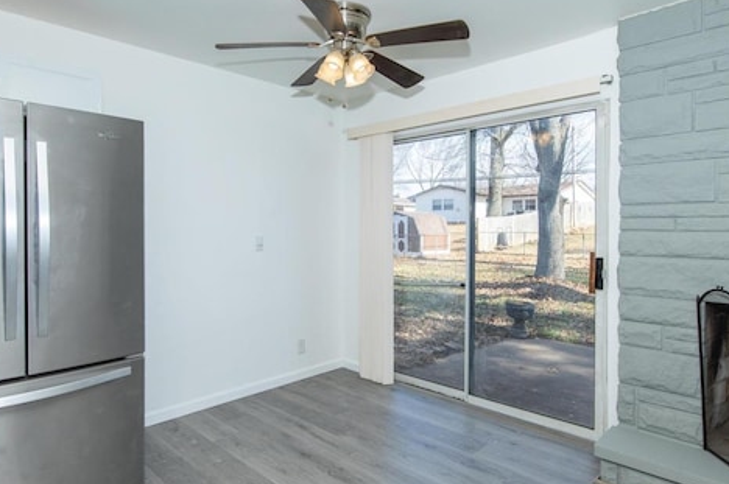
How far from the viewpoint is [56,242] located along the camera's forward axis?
6.78 feet

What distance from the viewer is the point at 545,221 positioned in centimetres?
322

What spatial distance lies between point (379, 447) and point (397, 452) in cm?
13

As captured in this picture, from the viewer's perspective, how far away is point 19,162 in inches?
78.1

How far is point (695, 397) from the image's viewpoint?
2.43 metres

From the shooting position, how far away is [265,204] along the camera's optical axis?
3960mm

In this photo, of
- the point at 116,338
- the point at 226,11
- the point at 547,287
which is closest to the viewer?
the point at 116,338

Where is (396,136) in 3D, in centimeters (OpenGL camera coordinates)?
(28, 92, -412)

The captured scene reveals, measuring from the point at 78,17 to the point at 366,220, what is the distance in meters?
2.46

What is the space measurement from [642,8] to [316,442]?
319 centimetres

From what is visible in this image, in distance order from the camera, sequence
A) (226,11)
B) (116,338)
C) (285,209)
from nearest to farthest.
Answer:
(116,338), (226,11), (285,209)

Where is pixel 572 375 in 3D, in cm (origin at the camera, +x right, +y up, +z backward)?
(143, -93, -315)

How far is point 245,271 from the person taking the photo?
3.83 metres

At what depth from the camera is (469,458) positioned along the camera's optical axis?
2.73 metres

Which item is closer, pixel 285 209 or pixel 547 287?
pixel 547 287

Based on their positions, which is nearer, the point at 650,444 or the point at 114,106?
the point at 650,444

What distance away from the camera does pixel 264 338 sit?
12.9 feet

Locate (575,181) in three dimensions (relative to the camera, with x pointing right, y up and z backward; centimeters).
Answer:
(140, 40, -307)

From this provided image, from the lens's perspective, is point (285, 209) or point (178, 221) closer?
point (178, 221)

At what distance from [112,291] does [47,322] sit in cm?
29

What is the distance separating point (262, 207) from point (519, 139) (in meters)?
2.10

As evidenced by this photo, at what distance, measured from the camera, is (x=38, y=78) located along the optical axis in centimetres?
254

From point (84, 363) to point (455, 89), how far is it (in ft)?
9.90
